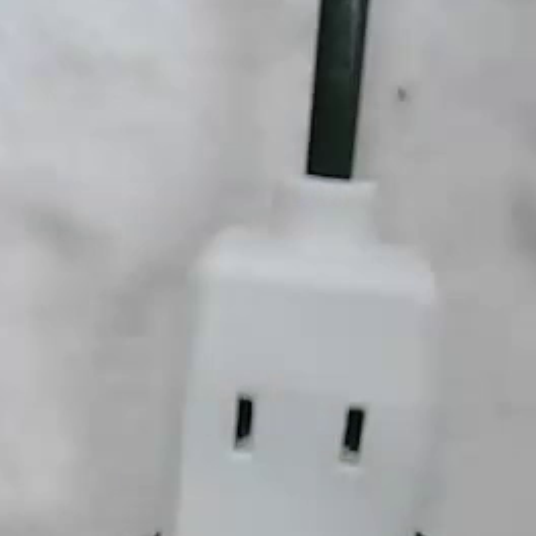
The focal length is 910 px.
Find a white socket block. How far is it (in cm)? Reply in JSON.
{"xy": [307, 396], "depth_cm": 9.6}
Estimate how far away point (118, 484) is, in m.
0.138
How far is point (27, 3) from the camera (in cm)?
11.9
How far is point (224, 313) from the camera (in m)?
0.094
